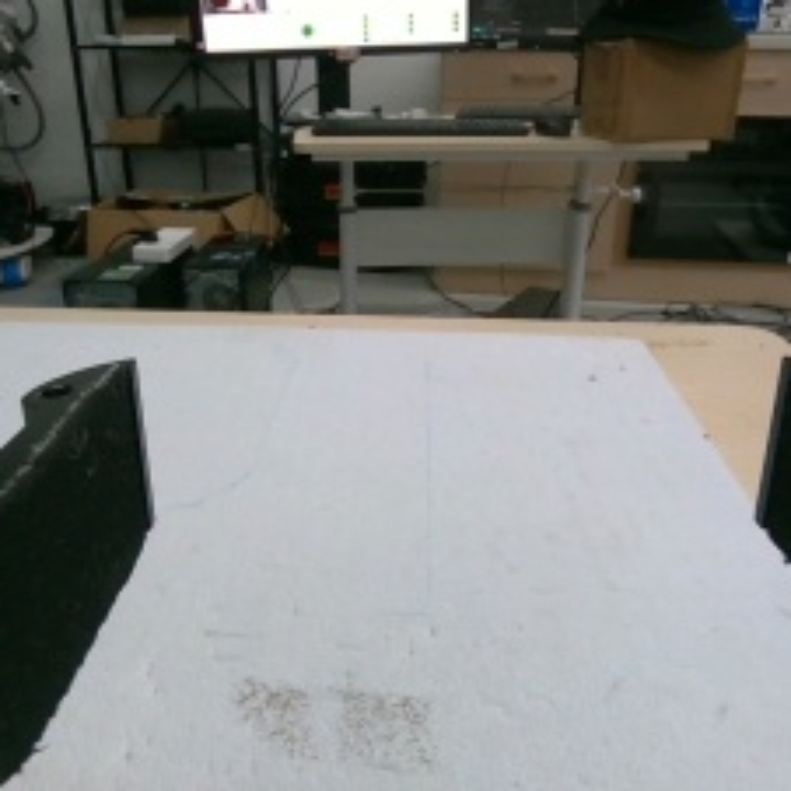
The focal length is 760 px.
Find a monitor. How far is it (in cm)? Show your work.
Pixel: (278, 1)
Edge pixels: (190, 3), (467, 3)
Size in pixels = 467 - 190 = 277 px
Real size ≈ 61.9 cm
Depth = focal length * real size / size in pixels = 760 * 61.9 / 277 = 169.8 cm
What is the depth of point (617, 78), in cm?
143.4
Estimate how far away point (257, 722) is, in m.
0.202
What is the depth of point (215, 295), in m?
1.782
